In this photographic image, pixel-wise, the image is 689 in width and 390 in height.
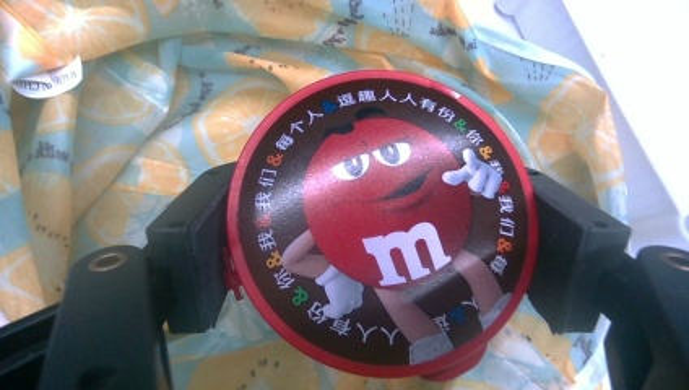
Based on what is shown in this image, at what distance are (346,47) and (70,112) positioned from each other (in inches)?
4.41

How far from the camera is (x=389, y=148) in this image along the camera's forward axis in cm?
8.2

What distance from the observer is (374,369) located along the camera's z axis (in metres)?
0.072

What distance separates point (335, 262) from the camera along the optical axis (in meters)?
0.076

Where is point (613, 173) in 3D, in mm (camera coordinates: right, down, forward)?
(94, -8, 122)

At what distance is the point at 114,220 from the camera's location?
0.426ft

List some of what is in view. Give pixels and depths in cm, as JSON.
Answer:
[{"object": "white label", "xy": [47, 77], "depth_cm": 11.1}, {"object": "round red tin", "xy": [382, 220], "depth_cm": 7.8}]

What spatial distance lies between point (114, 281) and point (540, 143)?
159mm

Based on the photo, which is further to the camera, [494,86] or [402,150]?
[494,86]

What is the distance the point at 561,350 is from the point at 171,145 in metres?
0.164

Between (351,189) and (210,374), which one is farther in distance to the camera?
(210,374)

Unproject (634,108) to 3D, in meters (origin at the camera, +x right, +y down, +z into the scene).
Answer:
(0.195, -0.059, 0.235)

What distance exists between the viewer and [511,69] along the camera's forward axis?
150 millimetres

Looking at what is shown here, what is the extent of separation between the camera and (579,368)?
11.7 cm

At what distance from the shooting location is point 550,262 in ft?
0.257

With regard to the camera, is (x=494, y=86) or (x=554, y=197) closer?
(x=554, y=197)

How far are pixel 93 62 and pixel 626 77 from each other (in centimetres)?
30.9

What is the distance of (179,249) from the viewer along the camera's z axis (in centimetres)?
6.9
